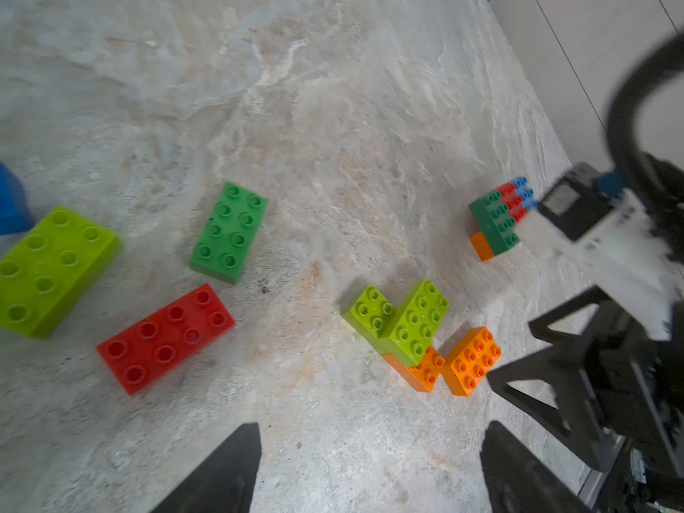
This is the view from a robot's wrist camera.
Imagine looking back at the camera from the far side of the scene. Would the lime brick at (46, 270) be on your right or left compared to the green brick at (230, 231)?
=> Right.
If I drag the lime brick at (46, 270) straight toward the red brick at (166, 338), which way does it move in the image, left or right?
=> Right.
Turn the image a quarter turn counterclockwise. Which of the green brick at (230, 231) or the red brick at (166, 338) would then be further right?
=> The red brick.
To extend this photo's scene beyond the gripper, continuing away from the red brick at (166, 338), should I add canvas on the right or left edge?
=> Right.
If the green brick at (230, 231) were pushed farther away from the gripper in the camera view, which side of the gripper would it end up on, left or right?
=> Left.
